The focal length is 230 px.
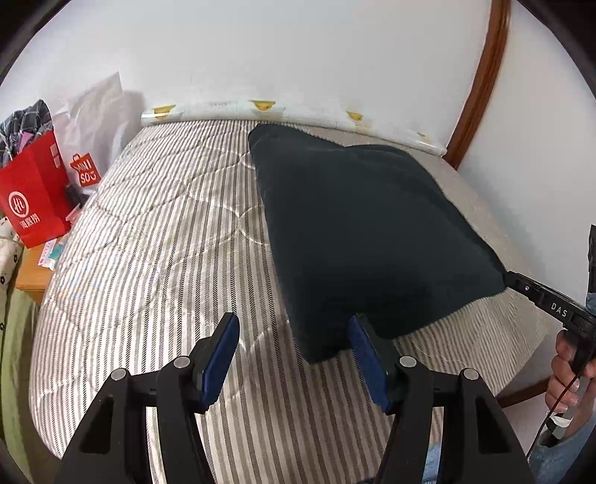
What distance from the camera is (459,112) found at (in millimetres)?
521

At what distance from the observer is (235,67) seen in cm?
39.9

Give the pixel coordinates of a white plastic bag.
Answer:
[97,112]

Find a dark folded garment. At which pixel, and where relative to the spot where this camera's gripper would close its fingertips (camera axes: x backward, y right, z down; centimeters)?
(365, 231), offset (-4.3, 5.7, -5.5)

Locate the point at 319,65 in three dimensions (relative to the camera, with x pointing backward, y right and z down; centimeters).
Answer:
(-43.4, 6.8, -49.5)

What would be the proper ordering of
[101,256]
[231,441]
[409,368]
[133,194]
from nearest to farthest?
[409,368], [231,441], [101,256], [133,194]

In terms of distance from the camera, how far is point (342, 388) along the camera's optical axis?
0.153 metres

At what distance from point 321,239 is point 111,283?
0.654 ft

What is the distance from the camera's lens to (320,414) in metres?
0.139

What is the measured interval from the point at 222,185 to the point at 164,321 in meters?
0.192

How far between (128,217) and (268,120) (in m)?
0.405

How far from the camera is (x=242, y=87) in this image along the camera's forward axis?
1.456ft

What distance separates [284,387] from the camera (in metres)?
0.148

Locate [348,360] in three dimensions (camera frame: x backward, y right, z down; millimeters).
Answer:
(-170, 45, 85)

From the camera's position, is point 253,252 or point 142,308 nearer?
point 142,308

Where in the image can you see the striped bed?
(160, 231)

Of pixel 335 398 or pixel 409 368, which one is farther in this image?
pixel 335 398

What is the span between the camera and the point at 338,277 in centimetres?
15.1

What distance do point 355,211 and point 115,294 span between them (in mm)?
230

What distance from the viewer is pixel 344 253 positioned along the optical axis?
0.161 metres
